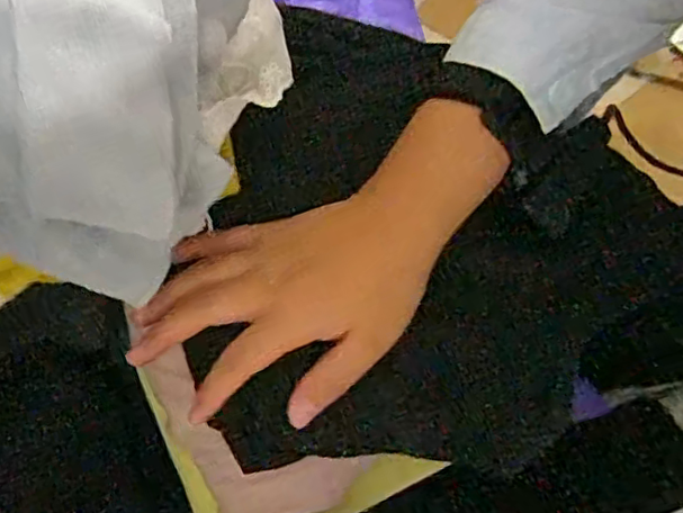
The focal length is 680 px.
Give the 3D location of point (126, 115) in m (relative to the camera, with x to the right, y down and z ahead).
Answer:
(-0.086, -0.057, 0.259)

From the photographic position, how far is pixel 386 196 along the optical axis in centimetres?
35.1

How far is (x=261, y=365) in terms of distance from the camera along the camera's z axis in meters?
0.334

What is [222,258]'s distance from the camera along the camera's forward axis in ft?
1.145

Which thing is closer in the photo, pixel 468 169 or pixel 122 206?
pixel 122 206

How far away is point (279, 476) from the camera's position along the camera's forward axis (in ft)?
1.332

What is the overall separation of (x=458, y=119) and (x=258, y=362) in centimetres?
16.0

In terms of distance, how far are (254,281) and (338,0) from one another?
19.58 inches

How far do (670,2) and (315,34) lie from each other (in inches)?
7.32

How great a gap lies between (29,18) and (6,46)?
0.014 metres

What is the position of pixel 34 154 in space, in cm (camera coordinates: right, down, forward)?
(-12.2, -4.0, 25.3)

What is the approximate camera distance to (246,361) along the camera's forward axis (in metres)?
0.334

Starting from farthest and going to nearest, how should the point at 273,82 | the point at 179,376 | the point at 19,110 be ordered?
1. the point at 179,376
2. the point at 273,82
3. the point at 19,110

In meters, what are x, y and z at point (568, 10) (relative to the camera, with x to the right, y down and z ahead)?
(0.107, -0.119, 0.340)

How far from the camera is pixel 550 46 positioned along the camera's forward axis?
1.119ft

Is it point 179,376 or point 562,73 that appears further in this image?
point 179,376

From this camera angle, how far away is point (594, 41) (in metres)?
0.344

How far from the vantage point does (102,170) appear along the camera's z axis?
0.862 feet

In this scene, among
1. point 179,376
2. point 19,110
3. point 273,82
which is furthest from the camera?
point 179,376

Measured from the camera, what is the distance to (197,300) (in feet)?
1.112

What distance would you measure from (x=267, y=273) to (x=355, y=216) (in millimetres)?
54

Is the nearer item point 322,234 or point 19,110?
point 19,110
